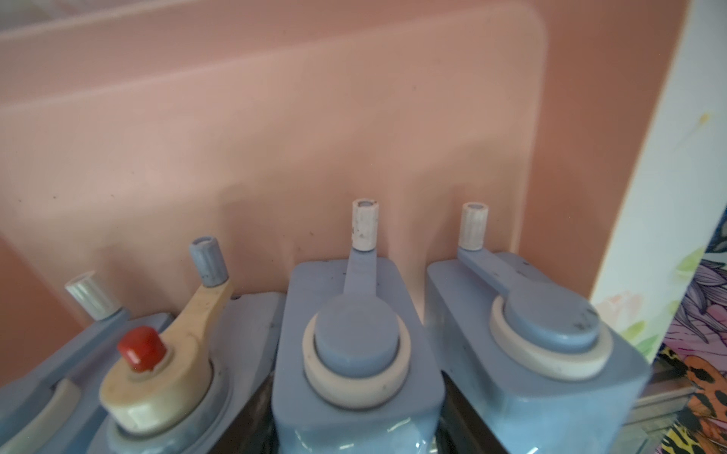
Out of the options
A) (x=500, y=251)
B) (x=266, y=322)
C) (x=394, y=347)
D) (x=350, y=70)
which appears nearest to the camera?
(x=394, y=347)

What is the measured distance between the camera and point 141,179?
112 millimetres

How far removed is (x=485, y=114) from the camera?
112 mm

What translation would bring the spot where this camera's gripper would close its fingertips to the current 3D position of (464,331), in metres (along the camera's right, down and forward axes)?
(0.043, -0.014, 0.008)

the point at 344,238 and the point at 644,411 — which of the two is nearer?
the point at 344,238

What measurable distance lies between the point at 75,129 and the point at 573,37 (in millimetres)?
196

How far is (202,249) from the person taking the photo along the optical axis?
0.351 ft

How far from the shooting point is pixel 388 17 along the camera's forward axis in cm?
9.4

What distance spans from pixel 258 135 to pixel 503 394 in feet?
0.423

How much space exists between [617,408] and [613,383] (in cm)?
1.1

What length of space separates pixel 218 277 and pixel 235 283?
0.092 feet

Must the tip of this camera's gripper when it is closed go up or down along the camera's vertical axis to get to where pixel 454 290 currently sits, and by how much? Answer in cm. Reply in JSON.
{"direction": "up", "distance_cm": 2.6}

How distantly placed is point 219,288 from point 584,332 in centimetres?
13.9

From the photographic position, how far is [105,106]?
99 mm

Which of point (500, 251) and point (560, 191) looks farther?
point (500, 251)

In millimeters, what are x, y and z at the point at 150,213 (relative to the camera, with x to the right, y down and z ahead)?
(-97, -10, 119)

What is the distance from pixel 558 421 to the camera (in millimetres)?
85

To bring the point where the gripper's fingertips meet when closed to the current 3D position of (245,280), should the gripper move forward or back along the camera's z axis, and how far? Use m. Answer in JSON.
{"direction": "forward", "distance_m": 0.044}

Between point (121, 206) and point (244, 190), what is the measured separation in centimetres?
5.6

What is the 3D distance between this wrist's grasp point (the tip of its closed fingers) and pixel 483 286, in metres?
0.072

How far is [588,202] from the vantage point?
104 millimetres

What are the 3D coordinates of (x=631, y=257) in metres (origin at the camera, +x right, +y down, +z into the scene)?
(0.174, 0.013, 0.161)

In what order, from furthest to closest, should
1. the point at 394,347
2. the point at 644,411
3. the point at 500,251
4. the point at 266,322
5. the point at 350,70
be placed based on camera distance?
the point at 644,411 → the point at 500,251 → the point at 266,322 → the point at 350,70 → the point at 394,347

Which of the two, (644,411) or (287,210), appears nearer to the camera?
(287,210)

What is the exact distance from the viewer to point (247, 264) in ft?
0.443

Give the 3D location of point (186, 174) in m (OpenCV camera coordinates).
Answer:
(-0.076, -0.025, 0.113)

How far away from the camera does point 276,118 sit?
10.6 centimetres
